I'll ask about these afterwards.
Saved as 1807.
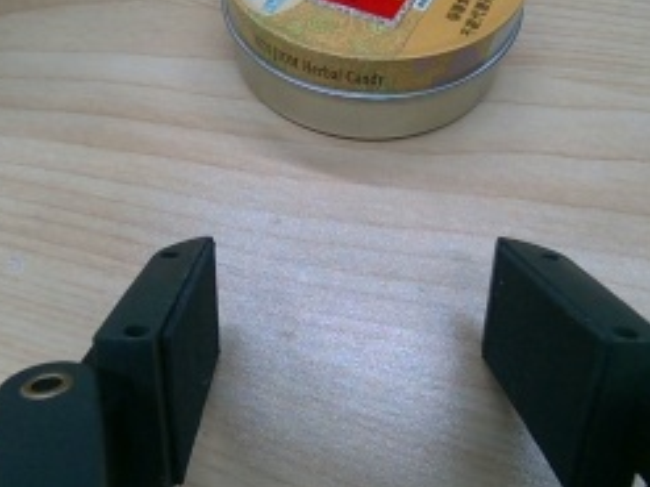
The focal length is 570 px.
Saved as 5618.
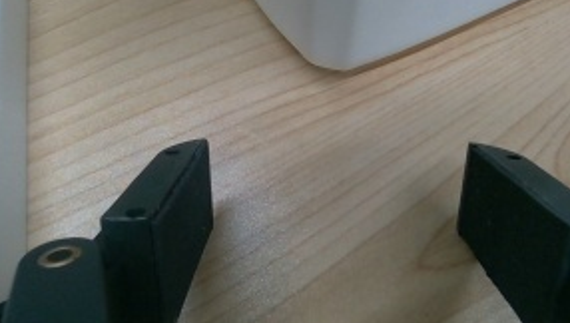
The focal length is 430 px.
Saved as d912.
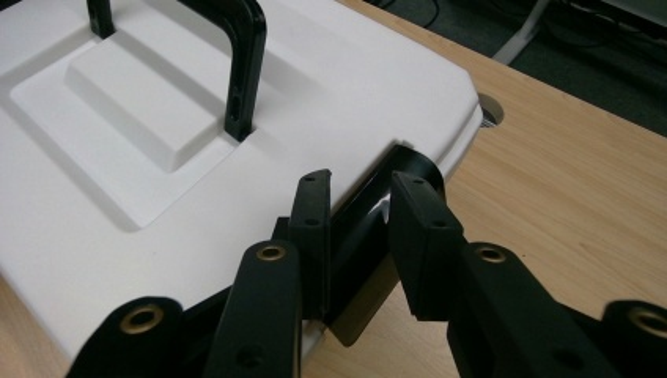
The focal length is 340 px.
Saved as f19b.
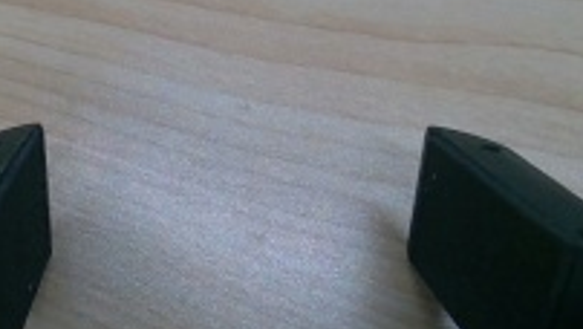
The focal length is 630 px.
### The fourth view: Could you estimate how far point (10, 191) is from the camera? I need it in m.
0.072

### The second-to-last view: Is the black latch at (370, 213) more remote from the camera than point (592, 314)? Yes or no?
no

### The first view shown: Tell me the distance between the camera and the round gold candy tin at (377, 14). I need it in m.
0.122

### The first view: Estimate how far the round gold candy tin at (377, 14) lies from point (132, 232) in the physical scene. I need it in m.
0.069

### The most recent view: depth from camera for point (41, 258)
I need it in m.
0.096

